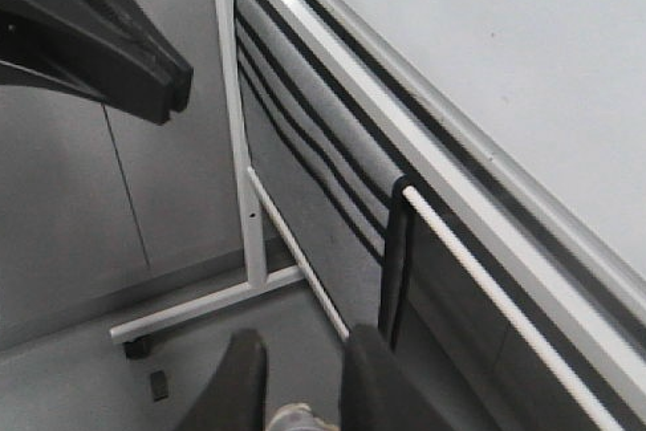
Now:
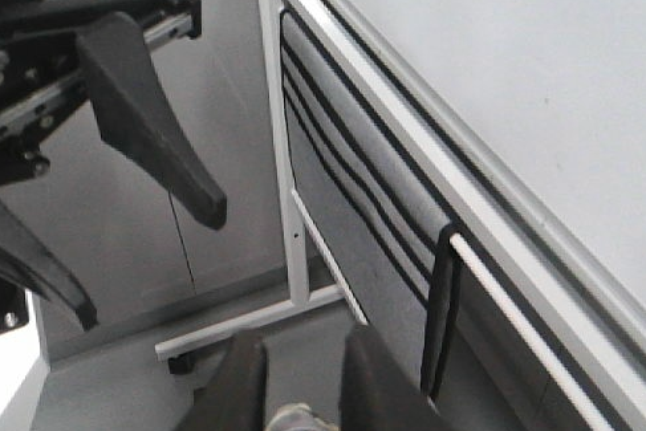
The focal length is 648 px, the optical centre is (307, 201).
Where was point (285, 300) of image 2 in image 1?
[243, 282]
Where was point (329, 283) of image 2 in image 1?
[289, 264]
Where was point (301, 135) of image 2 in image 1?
[257, 108]
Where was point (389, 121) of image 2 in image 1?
[342, 78]
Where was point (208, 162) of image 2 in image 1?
[163, 140]
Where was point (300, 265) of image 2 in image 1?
[257, 246]
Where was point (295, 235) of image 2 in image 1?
[251, 215]
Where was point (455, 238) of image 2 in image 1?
[408, 190]
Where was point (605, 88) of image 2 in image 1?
[545, 11]
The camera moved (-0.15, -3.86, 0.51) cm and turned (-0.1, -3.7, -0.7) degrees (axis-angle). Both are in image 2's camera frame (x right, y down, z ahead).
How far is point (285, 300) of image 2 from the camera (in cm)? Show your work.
Match in image 1: (243, 282)
Lens distortion: small
Corrected for the turn = (243, 282) rotated by (0.1, 3.7, 0.7) degrees = (284, 280)
Shift in y = 280 - 300 = -20 px
Pixels from centre = 280 - 201 = 79 px
Depth = (focal length * move down - pixels from centre * move ahead) / shift = (648 * (-3.86) - 79 * 0.51) / (-20) = (-2501.28 - 40.29) / (-20) = -2541.57 / (-20) = 127.1 cm
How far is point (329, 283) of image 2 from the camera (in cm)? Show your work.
Match in image 1: (289, 264)
Lens distortion: small
Corrected for the turn = (289, 264) rotated by (0.1, 3.7, 0.7) degrees = (330, 263)
Shift in y = 263 - 283 = -20 px
Pixels from centre = 263 - 201 = 62 px
Depth = (focal length * move down - pixels from centre * move ahead) / shift = (648 * (-3.86) - 62 * 0.51) / (-20) = (-2501.28 - 31.62) / (-20) = -2532.9 / (-20) = 126.6 cm
